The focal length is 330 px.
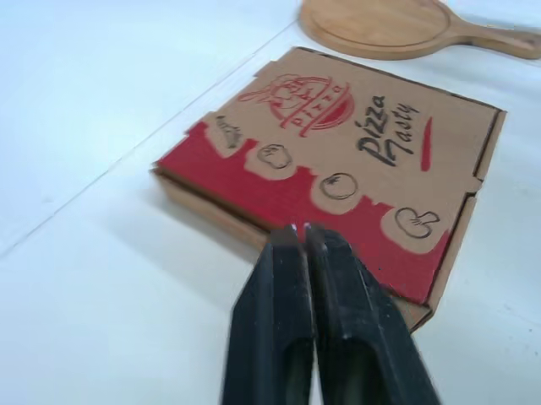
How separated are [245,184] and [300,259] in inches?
4.93

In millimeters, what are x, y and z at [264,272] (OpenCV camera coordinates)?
(-2, 15, 72)

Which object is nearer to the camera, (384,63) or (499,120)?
(499,120)

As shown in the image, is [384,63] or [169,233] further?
[384,63]

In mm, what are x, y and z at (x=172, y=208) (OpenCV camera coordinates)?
(-73, 5, 246)

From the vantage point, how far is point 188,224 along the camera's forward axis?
23.7 cm

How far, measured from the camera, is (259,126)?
222mm

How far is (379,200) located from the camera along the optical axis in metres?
0.180

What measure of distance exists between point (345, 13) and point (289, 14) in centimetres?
7.8

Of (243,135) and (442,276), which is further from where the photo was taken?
(243,135)

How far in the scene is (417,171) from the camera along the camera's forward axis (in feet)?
0.632

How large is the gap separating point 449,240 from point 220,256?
0.137 meters

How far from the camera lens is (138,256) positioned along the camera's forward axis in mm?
229

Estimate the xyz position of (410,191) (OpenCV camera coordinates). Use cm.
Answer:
(7.6, -0.6, 18.3)

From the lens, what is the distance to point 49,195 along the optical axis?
261 mm

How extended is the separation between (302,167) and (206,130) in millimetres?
73

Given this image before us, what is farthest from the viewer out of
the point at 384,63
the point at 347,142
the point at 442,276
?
the point at 384,63

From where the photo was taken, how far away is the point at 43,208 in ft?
0.830

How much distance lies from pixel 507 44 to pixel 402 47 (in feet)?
0.377

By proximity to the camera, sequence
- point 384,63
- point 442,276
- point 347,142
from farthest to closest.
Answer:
1. point 384,63
2. point 347,142
3. point 442,276

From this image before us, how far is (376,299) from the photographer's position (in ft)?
0.211

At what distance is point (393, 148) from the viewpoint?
0.672 feet

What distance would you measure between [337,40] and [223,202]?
0.936 feet
